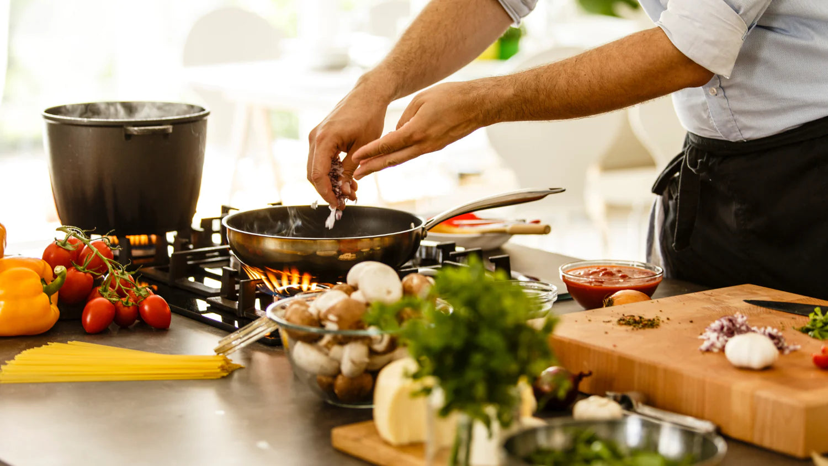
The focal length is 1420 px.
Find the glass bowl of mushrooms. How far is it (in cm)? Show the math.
Location: (344, 333)
Edge pixels: (303, 381), (396, 272)
Size in the image = √((396 − 303)² + (381 − 272)²) = 143 px
True size ≈ 15.9 cm
Distance = focal length × true size ÷ size in the image = 1420 × 15.9 ÷ 143 = 157.9 cm
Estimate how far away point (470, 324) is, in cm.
127.4
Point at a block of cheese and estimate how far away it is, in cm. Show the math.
Location: (405, 407)
Edge pixels: (381, 370), (439, 446)
Size in the image = √((439 − 381)² + (446 − 370)²) = 96 px
True size ≈ 10.0 cm
Distance = focal length × true size ÷ size in the image = 1420 × 10.0 ÷ 96 = 147.9 cm
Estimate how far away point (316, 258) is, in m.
1.917
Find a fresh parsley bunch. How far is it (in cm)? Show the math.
Location: (472, 339)
Edge pixels: (409, 298), (533, 379)
Size in the image = √((533 − 409)² + (379 − 298)²) = 148 px
True size ≈ 13.3 cm
Distance = focal length × true size ÷ size in the image = 1420 × 13.3 ÷ 148 = 127.6 cm
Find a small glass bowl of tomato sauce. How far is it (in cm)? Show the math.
Location: (608, 279)
Edge pixels: (564, 282), (663, 275)
Size in the image = √((663 − 564)² + (282 − 275)²) = 99 px
True size ≈ 14.6 cm
Distance = focal length × true size ÷ size in the image = 1420 × 14.6 ÷ 99 = 209.4 cm
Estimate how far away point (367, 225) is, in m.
2.192
